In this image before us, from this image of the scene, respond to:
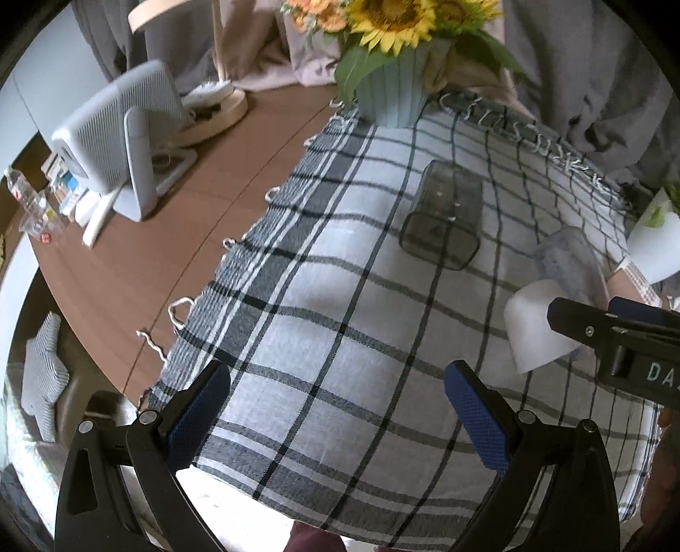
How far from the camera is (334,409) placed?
0.18 metres

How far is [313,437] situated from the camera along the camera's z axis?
0.17 m

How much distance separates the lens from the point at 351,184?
0.27 metres

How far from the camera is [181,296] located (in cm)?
22.6

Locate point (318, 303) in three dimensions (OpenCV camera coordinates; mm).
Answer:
(-15, 12, 215)

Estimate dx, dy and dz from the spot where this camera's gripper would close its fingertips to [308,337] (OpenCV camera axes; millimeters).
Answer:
(-22, 4, 73)

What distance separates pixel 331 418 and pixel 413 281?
0.435 feet

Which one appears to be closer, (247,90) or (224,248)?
(224,248)

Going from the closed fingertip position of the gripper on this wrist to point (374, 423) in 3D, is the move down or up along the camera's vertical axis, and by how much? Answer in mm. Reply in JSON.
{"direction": "down", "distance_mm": 65}

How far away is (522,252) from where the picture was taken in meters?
0.24

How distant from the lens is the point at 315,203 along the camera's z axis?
260 millimetres

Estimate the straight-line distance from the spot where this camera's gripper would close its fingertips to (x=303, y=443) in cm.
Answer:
9.2

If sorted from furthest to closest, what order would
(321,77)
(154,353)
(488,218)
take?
1. (321,77)
2. (488,218)
3. (154,353)

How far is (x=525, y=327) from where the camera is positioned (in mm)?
161

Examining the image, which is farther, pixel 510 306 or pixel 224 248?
pixel 224 248

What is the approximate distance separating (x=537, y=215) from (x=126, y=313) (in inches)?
20.22

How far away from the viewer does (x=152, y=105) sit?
0.607 ft

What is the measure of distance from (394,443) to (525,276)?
0.21 metres

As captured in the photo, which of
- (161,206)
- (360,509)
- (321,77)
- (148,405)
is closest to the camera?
(360,509)

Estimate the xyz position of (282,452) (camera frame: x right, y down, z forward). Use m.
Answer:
(-0.041, 0.123, 0.166)

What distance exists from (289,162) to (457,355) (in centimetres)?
28.7

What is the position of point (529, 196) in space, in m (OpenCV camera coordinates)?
(0.267, -0.128, 0.274)

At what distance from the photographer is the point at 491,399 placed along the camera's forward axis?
0.07 meters

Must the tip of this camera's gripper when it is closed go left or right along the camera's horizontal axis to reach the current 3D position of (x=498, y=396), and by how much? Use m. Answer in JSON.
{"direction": "right", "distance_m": 0.057}

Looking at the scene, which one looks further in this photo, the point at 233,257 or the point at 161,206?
the point at 161,206

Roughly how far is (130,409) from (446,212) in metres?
0.34

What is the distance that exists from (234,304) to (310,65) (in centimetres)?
50.6
